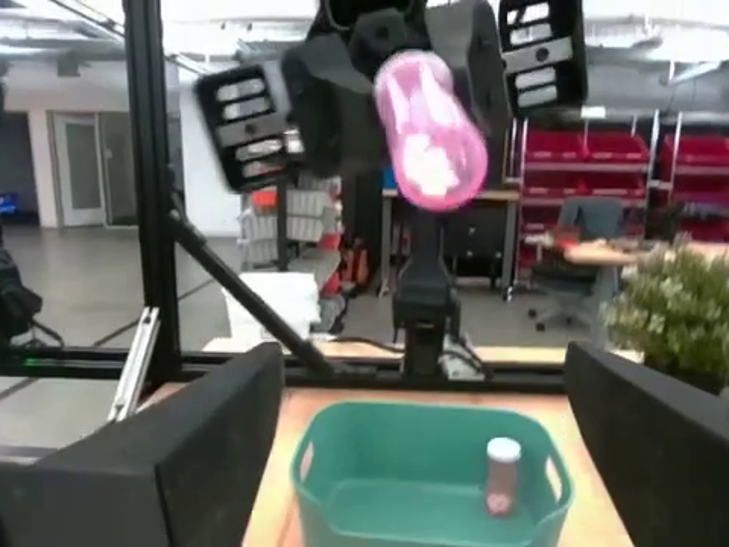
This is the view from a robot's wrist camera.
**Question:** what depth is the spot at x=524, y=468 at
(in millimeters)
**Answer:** 418 mm

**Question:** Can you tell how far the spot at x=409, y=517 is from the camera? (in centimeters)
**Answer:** 41.8 cm

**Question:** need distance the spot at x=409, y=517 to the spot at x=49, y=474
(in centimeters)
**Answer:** 42.7 cm

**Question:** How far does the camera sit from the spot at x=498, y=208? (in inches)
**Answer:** 163.4 in

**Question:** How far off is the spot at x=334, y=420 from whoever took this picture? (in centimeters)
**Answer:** 45.2 cm

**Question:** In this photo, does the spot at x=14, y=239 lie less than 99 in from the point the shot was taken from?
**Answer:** No

